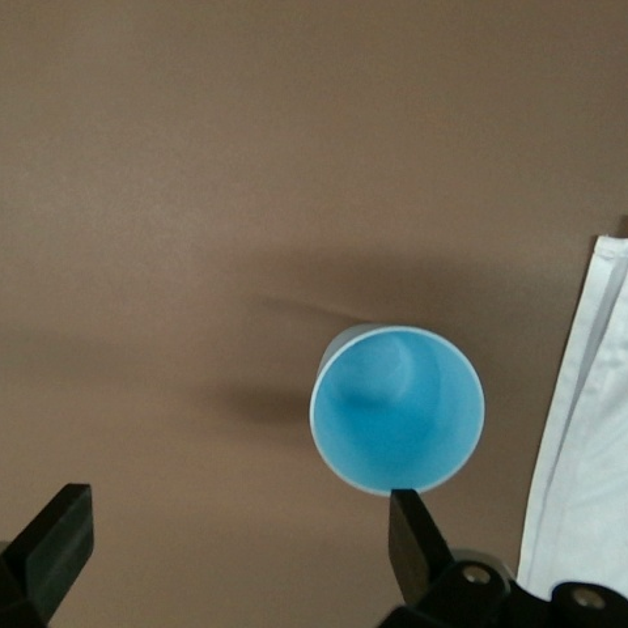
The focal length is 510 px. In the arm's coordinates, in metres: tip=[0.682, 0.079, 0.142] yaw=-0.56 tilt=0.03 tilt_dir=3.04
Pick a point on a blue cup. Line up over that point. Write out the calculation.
Blue cup: at (398, 399)
Going straight down, the gripper lands at: (264, 396)
Gap right in the picture ~ 0.081 m
Gap up in the picture ~ -0.003 m
Picture right, in the arm's axes = (cos(yaw), sin(yaw)) = (cos(-0.56), sin(-0.56)) = (0.847, -0.531)
Picture up, in the arm's axes = (-sin(yaw), cos(yaw)) = (0.531, 0.847)
Move = gap right * picture right + gap up * picture up = 0.081 * (0.847, -0.531) + (-0.003) * (0.531, 0.847) = (0.067, -0.046) m
Goal = tip + move = (0.682, 0.079) + (0.067, -0.046) = (0.749, 0.033) m
Length of the move = sqrt(0.067**2 + (-0.046)**2) = 0.081 m
Already lined up (within 0.02 m)? 0.081 >= 0.02, so no
